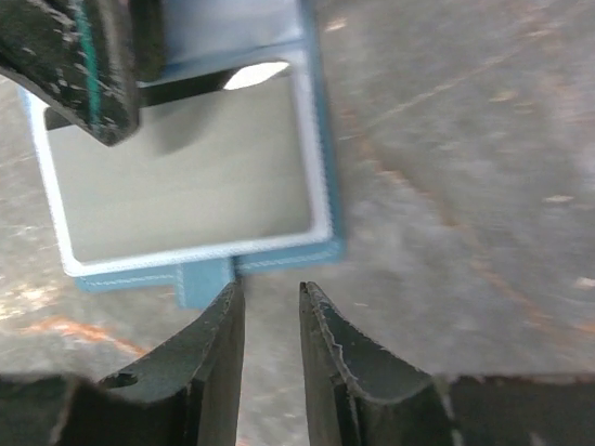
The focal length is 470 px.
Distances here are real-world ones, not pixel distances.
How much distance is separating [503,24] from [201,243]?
0.382ft

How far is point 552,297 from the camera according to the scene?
0.554 ft

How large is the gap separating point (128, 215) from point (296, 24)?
0.082m

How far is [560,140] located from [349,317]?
0.305ft

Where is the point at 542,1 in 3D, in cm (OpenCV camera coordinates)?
(7.3, -6.6, 14.5)

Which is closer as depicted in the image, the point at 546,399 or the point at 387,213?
the point at 546,399

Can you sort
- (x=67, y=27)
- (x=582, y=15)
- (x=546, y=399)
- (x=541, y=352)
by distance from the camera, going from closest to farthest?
(x=546, y=399) < (x=67, y=27) < (x=582, y=15) < (x=541, y=352)

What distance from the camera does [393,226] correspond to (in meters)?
0.166

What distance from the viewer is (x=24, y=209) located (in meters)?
0.175

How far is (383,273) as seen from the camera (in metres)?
0.171

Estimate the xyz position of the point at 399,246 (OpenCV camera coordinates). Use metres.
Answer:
(0.036, 0.008, 0.168)

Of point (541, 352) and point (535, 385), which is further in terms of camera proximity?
point (541, 352)

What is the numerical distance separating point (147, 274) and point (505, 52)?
145 mm

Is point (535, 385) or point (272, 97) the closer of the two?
point (535, 385)

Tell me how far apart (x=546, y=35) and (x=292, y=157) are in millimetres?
86

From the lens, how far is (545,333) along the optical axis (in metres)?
0.173

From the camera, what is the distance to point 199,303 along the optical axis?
0.587 ft

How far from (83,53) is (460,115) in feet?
0.369

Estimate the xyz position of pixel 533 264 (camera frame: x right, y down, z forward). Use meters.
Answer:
(0.082, 0.015, 0.166)

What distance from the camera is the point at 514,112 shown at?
15.3cm

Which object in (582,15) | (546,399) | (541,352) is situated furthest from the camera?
(541,352)

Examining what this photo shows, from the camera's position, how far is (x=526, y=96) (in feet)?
0.498

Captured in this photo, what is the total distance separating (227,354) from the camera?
0.104m
